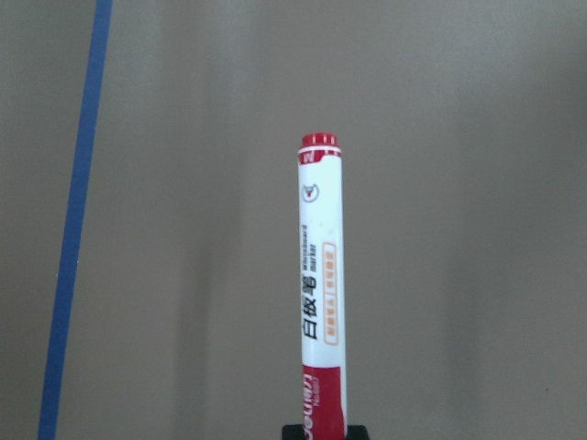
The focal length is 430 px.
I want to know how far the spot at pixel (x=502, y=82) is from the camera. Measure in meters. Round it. 0.27 m
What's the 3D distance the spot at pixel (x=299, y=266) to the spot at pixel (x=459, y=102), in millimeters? 144 mm
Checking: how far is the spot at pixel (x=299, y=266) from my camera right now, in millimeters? 258 mm
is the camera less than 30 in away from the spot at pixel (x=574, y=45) Yes
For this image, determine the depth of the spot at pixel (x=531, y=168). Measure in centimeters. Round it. 27 cm
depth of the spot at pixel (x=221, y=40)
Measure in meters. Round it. 0.26 m
